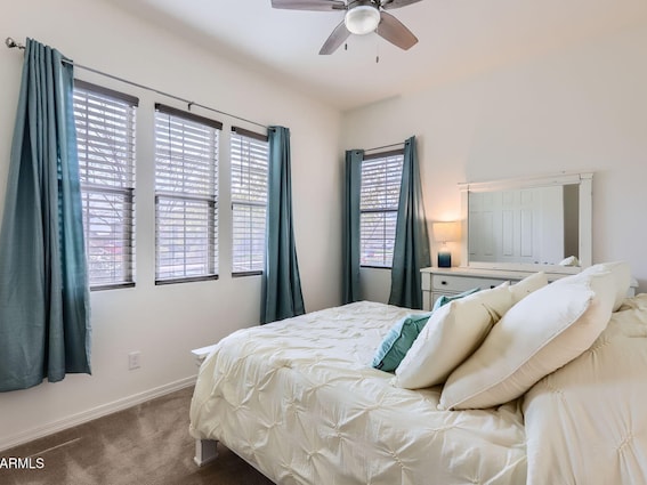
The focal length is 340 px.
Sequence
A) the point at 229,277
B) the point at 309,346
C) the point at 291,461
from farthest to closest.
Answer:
1. the point at 229,277
2. the point at 309,346
3. the point at 291,461

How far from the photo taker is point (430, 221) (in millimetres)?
3664

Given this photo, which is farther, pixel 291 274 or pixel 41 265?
pixel 291 274

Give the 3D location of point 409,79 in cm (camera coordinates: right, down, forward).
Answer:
(86, -164, 344)

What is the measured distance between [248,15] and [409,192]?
2.15m

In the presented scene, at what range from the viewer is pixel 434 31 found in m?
2.62

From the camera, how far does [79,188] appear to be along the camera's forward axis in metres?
2.19

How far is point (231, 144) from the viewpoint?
314 cm

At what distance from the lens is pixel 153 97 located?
8.63ft

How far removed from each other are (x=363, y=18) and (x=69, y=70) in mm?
1844

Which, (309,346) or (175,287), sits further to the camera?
(175,287)

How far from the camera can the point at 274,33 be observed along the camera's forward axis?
2688 mm

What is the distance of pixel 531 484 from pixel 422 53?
3.08 metres

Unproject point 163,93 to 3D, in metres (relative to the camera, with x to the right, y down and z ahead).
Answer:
(-1.23, -1.16, 2.69)

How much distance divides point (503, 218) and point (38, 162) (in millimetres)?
3556

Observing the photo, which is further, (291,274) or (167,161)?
(291,274)

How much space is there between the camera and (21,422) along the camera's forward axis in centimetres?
205

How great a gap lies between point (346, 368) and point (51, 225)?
1.90 metres

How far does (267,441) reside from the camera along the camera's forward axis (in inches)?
57.0

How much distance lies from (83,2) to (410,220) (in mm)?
3124

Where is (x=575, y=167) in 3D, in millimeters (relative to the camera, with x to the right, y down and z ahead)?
(2100, -626, 2828)

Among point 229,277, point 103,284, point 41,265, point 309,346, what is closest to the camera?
point 309,346

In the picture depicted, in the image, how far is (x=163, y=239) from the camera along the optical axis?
107 inches
